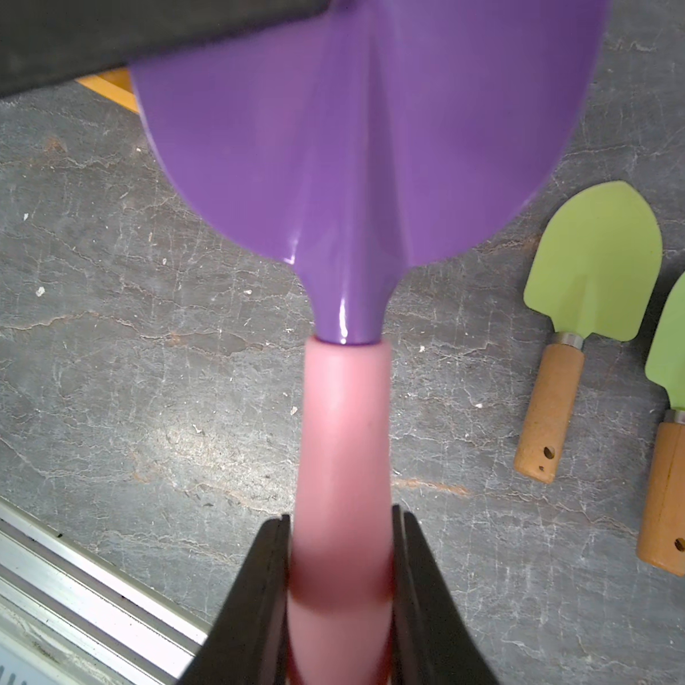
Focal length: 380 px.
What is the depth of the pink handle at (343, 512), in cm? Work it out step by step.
Actual span ≈ 2.0 cm
Edge pixels: (294, 510), (390, 515)
Apparent span = sqrt((390 - 294)^2 + (515 - 510)^2) = 96 px
Depth = focal length * actual span / apparent span = 380 * 2.0 / 96 = 7.9 cm
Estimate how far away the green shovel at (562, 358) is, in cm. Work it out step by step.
Actual span ≈ 19.3 cm
Edge pixels: (522, 473), (625, 183)
Apparent span = sqrt((625 - 522)^2 + (473 - 183)^2) = 308 px
Depth = focal length * actual span / apparent span = 380 * 19.3 / 308 = 23.8 cm
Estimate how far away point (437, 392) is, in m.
0.271
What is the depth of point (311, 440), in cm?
7.9
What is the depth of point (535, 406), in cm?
24.1
